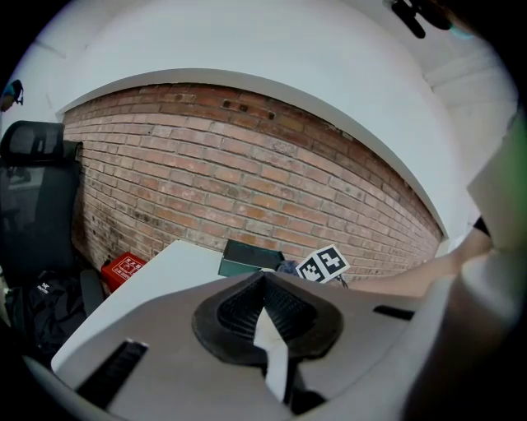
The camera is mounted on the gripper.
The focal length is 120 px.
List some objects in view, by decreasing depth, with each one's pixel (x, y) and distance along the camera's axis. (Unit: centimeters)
dark green box: [239, 257], 42.5 cm
dark blue cloth: [286, 266], 35.6 cm
black and white marker: [324, 265], 22.1 cm

